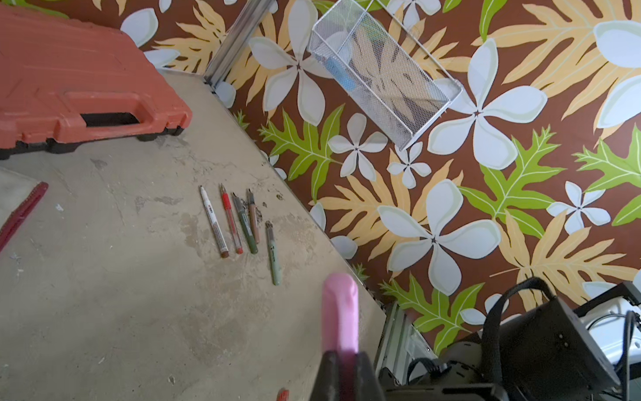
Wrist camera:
Relative to the camera, the surface at (386, 83) is deeper than the surface at (128, 247) by 0.248 m.
In this image, the depth of the surface at (77, 116) is roughly 0.378 m.
Checking the surface at (23, 280) against the surface at (456, 122), the one with less depth is the surface at (23, 280).
The surface at (23, 280) lies at a distance from the surface at (77, 116) of about 0.180 m.
Straight-line distance, the surface at (502, 223) to the surface at (456, 122): 0.226 m.
The camera is separated from the surface at (602, 28) by 0.464 m.
The surface at (502, 223) sits 0.601 m from the camera.
